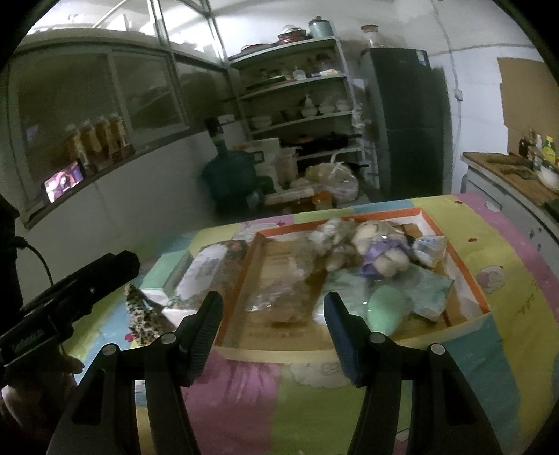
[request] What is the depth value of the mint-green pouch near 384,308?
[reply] 18 cm
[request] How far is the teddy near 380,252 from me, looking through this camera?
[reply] 21 cm
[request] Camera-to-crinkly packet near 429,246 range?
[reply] 22 cm
